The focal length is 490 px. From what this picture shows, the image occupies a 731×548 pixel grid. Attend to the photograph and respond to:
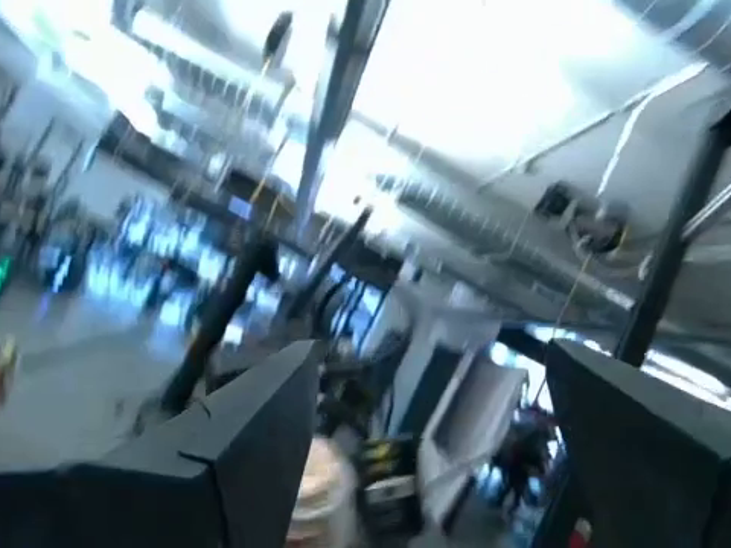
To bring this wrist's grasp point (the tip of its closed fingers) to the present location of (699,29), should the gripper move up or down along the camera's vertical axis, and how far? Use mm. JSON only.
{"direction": "up", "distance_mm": 779}

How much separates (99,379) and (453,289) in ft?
10.48

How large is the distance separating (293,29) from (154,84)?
1.68 meters

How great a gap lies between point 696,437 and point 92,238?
516.4 cm

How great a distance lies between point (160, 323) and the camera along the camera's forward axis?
462.5 cm

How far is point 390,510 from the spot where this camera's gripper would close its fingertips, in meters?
0.21

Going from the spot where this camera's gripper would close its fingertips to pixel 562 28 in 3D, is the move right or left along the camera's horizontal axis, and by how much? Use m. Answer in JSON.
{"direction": "right", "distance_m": 0.877}

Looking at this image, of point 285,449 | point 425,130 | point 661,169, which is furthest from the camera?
point 425,130

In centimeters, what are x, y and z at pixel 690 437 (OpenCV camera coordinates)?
(4.2, 2.1, 6.1)

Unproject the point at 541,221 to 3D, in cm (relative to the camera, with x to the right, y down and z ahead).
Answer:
(143.4, -42.7, 397.6)

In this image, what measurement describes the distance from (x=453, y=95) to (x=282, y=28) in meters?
1.15

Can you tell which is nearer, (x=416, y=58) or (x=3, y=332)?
(x=416, y=58)

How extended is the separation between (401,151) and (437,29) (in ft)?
4.65

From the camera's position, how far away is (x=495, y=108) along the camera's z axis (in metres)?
2.95

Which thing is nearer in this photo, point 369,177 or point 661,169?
point 661,169

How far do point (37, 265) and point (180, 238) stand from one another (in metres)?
1.20

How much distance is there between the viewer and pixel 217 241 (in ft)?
15.43

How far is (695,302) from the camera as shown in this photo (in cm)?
353.1

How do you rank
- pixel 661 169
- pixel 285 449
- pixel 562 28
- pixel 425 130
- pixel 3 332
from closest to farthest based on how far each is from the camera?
pixel 285 449 < pixel 562 28 < pixel 661 169 < pixel 425 130 < pixel 3 332

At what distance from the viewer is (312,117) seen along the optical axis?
3528 mm

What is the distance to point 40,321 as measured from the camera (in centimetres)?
454.5

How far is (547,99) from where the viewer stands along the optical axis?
268.3 centimetres

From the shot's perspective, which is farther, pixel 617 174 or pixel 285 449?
pixel 617 174

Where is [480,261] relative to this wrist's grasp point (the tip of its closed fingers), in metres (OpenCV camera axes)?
(1.131, -0.148, 4.766)

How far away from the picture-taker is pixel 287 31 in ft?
10.29

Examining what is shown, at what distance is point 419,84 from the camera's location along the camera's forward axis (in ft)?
9.97

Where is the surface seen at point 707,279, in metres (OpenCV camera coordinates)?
(2.322, 0.036, 3.251)
